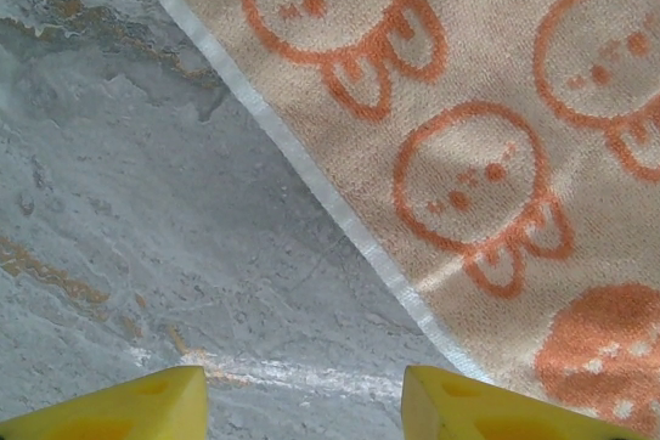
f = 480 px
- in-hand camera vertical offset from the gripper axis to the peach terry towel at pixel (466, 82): 4.5 cm up
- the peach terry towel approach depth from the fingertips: 8.4 cm
